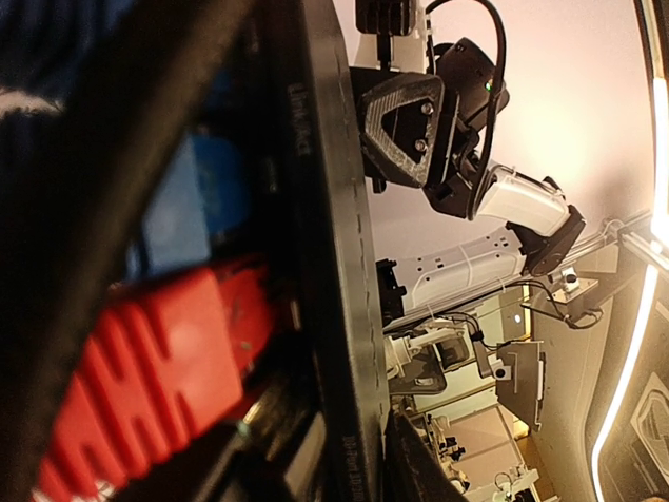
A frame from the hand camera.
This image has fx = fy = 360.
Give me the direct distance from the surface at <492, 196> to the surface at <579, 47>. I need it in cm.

53.5 cm.

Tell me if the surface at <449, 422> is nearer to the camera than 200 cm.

No.

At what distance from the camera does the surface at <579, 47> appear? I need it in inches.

21.3 in.

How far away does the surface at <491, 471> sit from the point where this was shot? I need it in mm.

3031 mm.

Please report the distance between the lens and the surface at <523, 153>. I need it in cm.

65.5 cm.

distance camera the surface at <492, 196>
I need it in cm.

35.2 cm.

